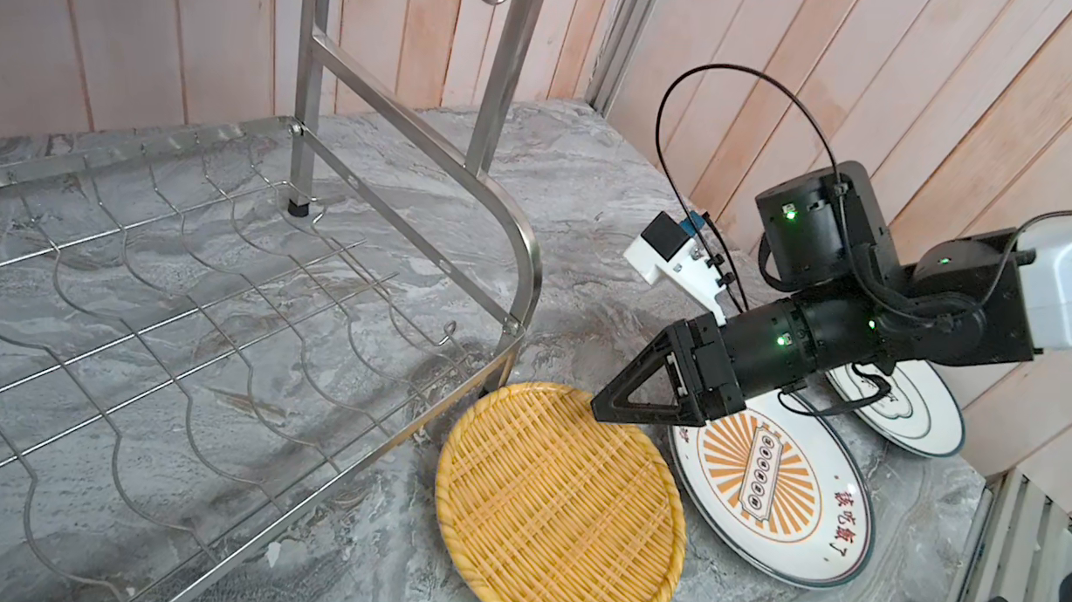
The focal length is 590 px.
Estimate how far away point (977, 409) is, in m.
0.71
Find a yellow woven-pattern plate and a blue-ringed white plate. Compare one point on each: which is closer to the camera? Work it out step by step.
Yellow woven-pattern plate: at (559, 511), depth ~ 40.1 cm
Blue-ringed white plate: at (908, 408), depth ~ 67.3 cm
Depths: 40.1 < 67.3
Answer: yellow woven-pattern plate
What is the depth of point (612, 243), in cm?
66.3
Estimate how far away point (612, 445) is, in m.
0.45
